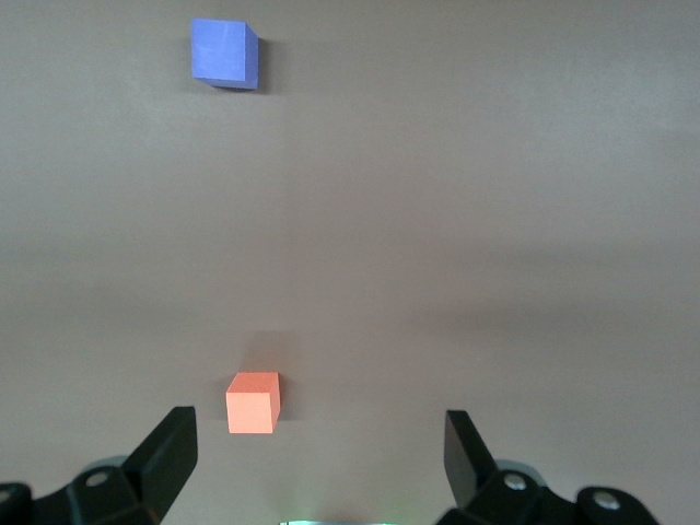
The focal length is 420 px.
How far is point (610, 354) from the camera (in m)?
0.61
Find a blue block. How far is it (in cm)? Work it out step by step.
Location: (224, 44)
Edge pixels: (193, 54), (257, 54)
Apparent size = 257 - 193 = 64 px
True size ≈ 7.2 cm
Depth = focal length * true size / apparent size = 420 * 7.2 / 64 = 47.2 cm
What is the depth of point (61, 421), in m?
0.64
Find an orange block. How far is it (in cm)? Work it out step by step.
Location: (254, 391)
Edge pixels: (253, 372), (253, 432)
Apparent size = 432 - 372 = 60 px
True size ≈ 8.3 cm
Depth = focal length * true size / apparent size = 420 * 8.3 / 60 = 58.1 cm
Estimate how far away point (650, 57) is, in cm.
51.0
